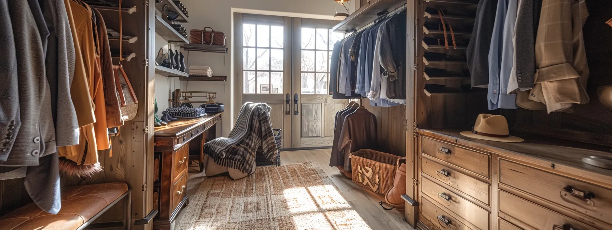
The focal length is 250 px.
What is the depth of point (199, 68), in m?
3.17
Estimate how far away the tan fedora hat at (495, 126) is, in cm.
132.6
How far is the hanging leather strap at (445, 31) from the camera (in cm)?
164.1
